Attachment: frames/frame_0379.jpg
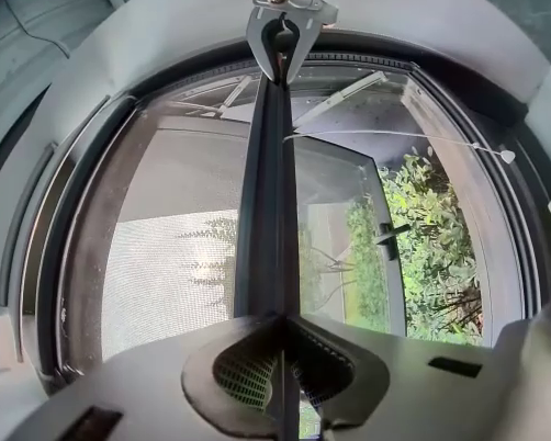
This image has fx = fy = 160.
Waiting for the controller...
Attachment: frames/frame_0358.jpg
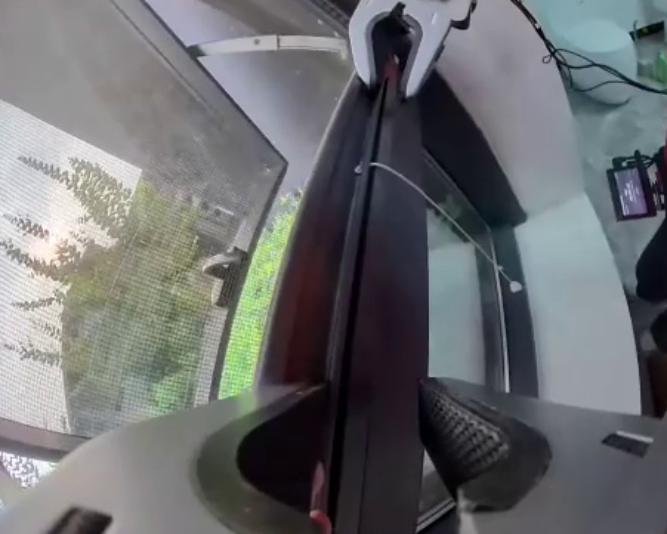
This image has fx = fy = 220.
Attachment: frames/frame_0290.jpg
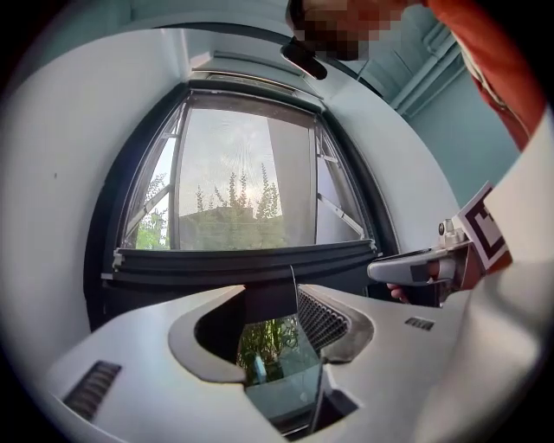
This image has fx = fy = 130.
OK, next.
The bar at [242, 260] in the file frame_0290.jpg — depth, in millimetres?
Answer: approximately 221 millimetres
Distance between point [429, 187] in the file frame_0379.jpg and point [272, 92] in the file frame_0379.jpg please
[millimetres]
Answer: approximately 559 millimetres
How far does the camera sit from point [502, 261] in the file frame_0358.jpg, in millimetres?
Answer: approximately 628 millimetres
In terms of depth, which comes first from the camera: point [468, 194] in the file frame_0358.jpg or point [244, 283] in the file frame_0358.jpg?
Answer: point [244, 283] in the file frame_0358.jpg
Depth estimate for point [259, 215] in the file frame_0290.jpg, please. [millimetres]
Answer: approximately 612 millimetres
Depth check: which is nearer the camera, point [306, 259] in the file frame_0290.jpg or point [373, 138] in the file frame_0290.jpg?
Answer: point [306, 259] in the file frame_0290.jpg
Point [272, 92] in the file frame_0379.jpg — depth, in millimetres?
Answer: approximately 187 millimetres
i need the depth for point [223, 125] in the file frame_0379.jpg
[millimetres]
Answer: approximately 463 millimetres
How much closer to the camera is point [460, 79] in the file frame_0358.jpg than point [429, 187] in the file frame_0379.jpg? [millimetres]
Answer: 78 millimetres
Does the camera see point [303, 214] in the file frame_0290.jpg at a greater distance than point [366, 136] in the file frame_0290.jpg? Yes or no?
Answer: yes
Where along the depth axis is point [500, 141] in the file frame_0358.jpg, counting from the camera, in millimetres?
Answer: approximately 428 millimetres
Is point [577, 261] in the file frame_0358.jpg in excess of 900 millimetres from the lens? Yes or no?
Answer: no
